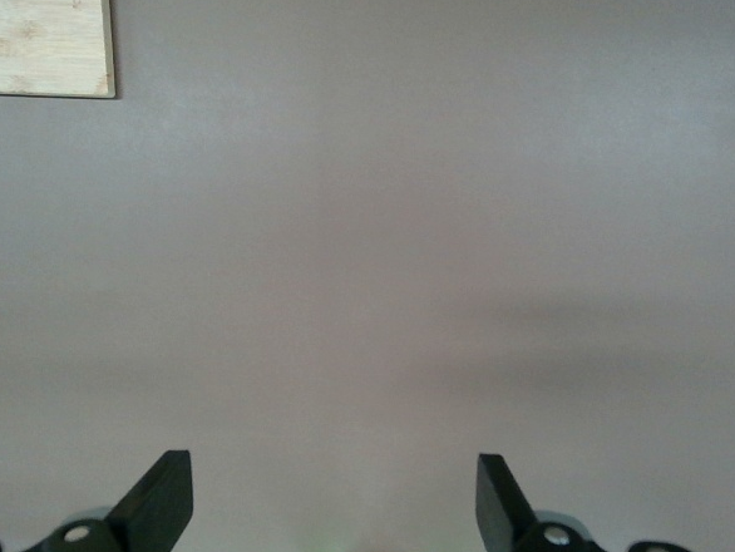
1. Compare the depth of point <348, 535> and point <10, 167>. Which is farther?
Point <348, 535>
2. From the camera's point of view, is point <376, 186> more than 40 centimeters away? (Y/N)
Y
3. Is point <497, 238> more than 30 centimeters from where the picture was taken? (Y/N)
Y
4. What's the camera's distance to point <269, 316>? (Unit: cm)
About 61.0 centimeters
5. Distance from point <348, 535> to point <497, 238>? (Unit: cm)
About 45.5 centimeters
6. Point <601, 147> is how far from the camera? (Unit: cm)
About 57.2 centimeters
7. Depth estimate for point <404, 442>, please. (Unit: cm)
About 64.2 centimeters
